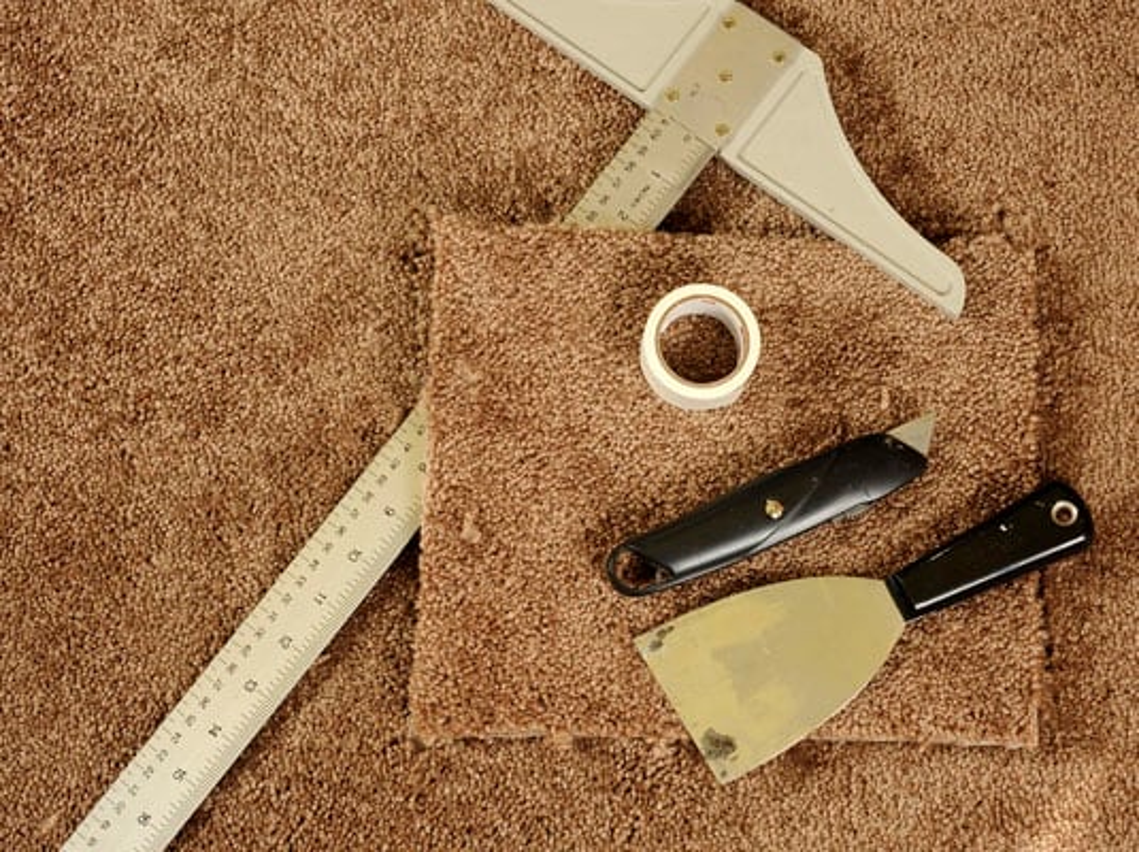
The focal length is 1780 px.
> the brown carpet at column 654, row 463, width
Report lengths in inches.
11.0 inches
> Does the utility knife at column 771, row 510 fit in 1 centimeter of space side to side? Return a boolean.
false
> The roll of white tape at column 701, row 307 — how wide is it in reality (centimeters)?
5.6 centimeters
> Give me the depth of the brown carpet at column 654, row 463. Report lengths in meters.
0.812 meters
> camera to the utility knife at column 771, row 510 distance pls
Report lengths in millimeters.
786 millimeters
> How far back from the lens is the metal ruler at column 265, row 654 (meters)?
0.812 meters
